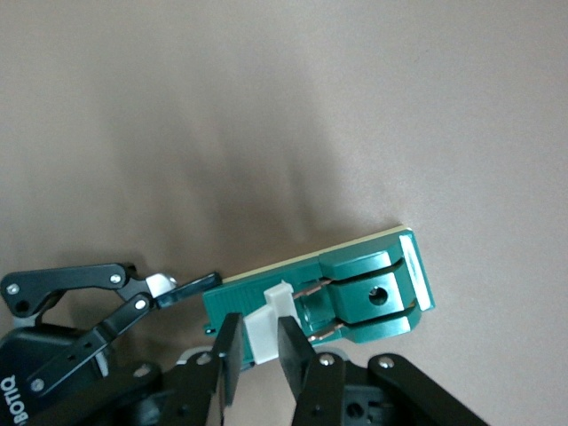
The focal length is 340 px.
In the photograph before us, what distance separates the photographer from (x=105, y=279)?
0.584 ft

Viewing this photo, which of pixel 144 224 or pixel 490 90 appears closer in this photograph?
pixel 490 90

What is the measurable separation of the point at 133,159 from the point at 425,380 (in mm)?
200

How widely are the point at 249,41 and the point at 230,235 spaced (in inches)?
4.70

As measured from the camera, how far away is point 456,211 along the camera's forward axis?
7.91 inches

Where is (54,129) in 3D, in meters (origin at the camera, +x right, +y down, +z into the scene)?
(-0.152, -0.056, 0.223)

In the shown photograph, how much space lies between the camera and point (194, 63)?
0.694 feet

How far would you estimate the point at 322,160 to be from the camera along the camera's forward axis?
0.679 feet

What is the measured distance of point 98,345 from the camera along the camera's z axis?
0.569 ft

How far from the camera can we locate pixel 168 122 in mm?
215

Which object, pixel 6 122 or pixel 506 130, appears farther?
pixel 6 122

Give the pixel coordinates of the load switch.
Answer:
(355, 293)

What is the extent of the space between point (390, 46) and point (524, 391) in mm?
220

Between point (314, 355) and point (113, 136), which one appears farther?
point (113, 136)

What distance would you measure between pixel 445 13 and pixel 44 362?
11.26 inches

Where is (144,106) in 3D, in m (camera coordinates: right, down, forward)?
(-0.090, -0.069, 0.216)

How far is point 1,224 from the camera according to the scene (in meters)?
0.230

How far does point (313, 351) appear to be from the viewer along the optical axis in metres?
0.123
